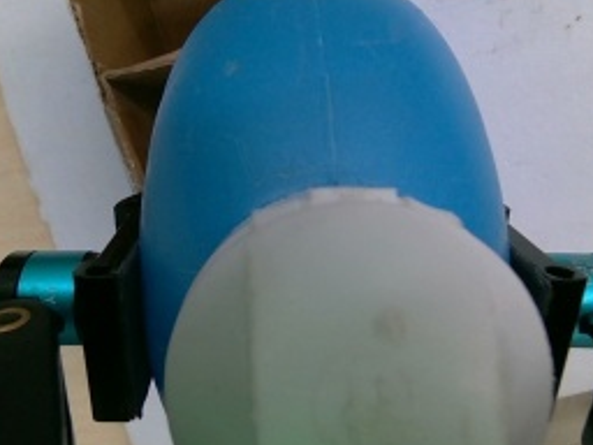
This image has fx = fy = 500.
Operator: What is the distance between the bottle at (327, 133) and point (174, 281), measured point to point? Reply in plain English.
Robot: Straight line: 34 millimeters.
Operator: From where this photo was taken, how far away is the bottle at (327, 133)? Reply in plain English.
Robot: Somewhere near 76 millimeters.
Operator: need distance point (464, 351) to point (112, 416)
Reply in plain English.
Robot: 62 millimeters
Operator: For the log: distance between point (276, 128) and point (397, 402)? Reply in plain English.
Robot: approx 43 millimeters
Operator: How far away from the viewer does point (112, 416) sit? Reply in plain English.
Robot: Around 85 millimeters.
